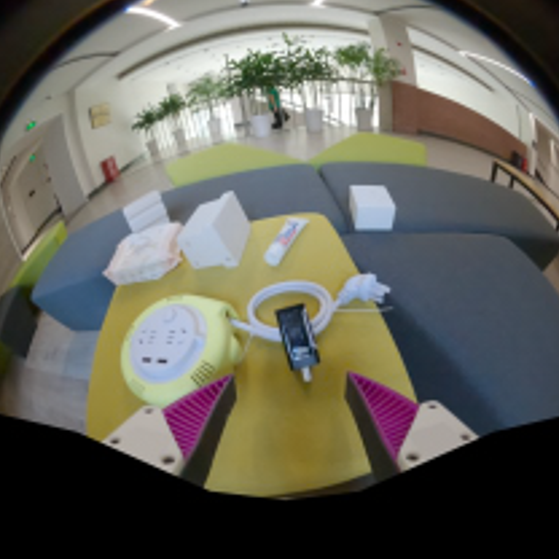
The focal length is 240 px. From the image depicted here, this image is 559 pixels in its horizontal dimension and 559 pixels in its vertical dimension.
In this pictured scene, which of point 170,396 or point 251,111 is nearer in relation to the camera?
point 170,396

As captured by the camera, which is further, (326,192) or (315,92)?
(315,92)

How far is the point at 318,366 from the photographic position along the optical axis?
0.726ft

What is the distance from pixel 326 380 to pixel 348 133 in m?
3.912

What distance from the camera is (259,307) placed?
0.280 metres

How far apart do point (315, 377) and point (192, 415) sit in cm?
14.5

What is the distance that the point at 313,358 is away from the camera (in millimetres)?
188

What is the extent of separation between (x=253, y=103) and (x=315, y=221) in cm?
437.5

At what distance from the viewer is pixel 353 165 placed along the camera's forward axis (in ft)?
2.368

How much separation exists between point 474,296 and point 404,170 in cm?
57.9

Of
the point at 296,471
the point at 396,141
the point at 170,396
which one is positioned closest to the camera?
the point at 296,471

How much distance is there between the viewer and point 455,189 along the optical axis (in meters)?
0.572

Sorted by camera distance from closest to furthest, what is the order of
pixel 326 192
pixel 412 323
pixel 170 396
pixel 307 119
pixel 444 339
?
pixel 170 396 → pixel 444 339 → pixel 412 323 → pixel 326 192 → pixel 307 119

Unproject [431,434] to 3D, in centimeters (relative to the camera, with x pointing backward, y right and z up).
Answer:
(-6.3, 6.1, -6.2)

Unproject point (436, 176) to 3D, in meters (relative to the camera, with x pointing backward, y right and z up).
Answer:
(-0.651, 0.570, 0.386)

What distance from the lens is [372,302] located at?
0.268m

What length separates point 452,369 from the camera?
23.5cm

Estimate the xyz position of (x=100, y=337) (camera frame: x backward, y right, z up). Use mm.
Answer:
(-286, -289, -90)

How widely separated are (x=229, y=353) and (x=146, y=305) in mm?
182

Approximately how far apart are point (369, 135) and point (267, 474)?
60.13 inches

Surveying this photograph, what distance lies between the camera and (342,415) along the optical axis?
183mm

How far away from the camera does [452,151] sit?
2.568 metres

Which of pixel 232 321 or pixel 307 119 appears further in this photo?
pixel 307 119
